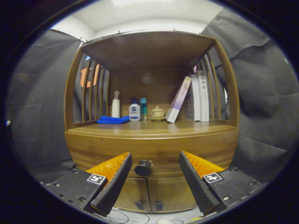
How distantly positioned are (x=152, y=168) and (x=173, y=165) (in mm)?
56

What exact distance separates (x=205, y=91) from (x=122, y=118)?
42.0cm

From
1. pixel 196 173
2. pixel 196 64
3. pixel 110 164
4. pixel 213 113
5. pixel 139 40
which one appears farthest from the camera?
pixel 196 64

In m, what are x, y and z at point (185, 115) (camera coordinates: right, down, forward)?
(0.203, 0.021, 0.537)

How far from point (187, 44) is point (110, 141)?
485 millimetres

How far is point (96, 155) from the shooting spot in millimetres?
229

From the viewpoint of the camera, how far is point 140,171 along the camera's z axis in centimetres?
18.3

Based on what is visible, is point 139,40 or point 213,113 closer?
point 139,40

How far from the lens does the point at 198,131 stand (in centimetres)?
22.6

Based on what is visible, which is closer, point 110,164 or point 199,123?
point 110,164

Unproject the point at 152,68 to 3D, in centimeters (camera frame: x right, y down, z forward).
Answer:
(1.1, -30.9, 57.3)

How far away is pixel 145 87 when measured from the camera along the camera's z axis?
1.907 ft

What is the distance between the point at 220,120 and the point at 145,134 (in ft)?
0.90

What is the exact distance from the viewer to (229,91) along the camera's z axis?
0.746 ft

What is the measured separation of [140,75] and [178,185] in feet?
2.11

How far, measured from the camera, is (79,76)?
0.92 metres

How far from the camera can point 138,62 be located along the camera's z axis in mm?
484

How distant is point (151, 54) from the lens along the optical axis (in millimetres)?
408

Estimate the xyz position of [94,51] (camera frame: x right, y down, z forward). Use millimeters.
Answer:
(-256, -313, 313)

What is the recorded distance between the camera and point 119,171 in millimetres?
87

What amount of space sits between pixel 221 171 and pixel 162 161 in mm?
174

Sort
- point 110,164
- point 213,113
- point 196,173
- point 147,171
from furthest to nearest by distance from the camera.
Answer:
point 213,113 → point 147,171 → point 110,164 → point 196,173

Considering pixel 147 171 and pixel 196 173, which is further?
pixel 147 171
